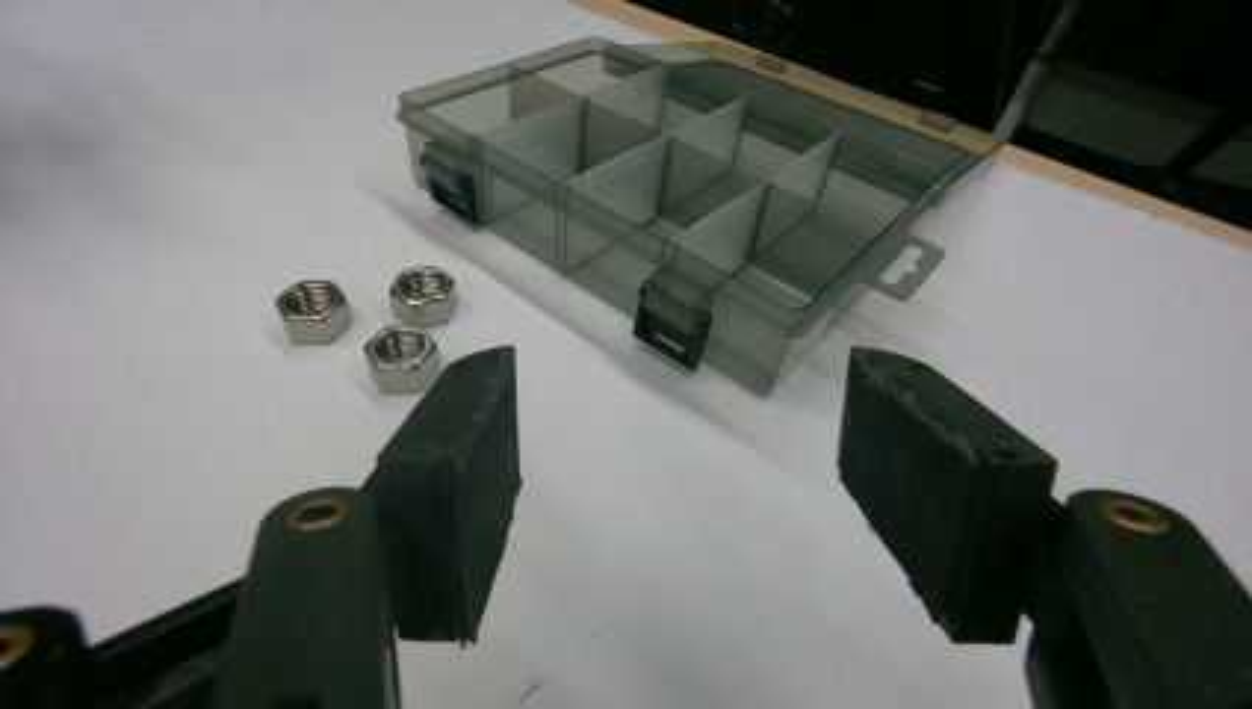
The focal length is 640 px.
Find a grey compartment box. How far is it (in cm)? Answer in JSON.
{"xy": [692, 246], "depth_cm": 22.6}
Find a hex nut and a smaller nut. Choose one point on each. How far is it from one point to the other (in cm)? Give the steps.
Hex nut: pixel (423, 288), depth ~ 23.9 cm
Smaller nut: pixel (314, 311), depth ~ 22.8 cm
Difference in the image plane ~ 3.7 cm
Depth difference = 23.9 - 22.8 = 1.1 cm
Total distance = sqrt(difference in the image plane**2 + depth difference**2) = sqrt(3.7**2 + 1.1**2) = 3.9 cm
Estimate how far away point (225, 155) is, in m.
0.304
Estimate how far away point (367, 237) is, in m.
0.267
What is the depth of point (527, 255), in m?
0.269
